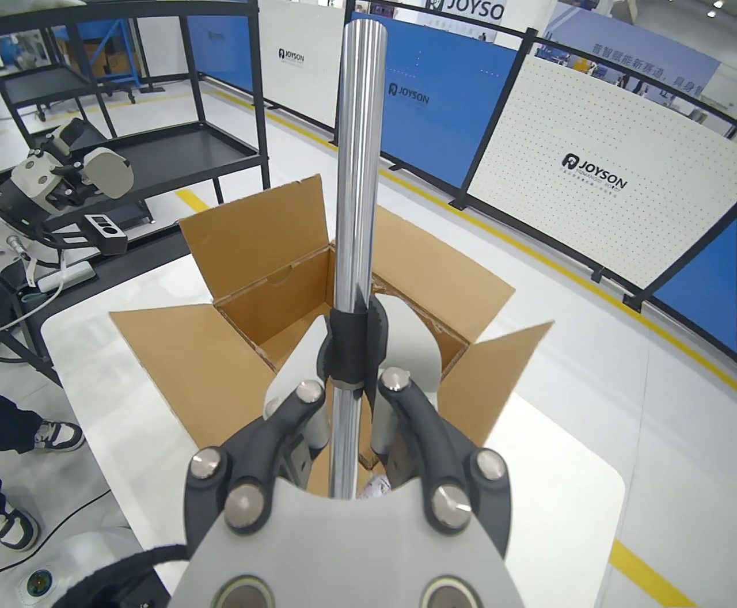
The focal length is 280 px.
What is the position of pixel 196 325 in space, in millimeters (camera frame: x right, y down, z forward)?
(-202, 22, 338)

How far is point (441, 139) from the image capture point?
2.21m

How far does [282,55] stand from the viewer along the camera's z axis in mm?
2595

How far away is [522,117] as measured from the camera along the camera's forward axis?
1787 millimetres

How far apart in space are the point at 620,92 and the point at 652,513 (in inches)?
83.26

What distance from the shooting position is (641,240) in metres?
1.71

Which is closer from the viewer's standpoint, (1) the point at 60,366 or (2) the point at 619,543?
(1) the point at 60,366

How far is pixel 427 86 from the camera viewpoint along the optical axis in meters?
2.03

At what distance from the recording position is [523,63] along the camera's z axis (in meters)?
1.61

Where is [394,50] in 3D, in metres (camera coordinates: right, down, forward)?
(0.261, -2.009, 2.015)

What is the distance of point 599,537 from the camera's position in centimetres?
39.8

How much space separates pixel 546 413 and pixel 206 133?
1707 millimetres

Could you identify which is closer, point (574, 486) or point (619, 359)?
point (574, 486)

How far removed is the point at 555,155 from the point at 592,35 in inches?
26.61

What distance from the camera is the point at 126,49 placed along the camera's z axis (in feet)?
8.68

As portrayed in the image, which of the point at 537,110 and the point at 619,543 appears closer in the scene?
the point at 619,543

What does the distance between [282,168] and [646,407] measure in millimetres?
2733
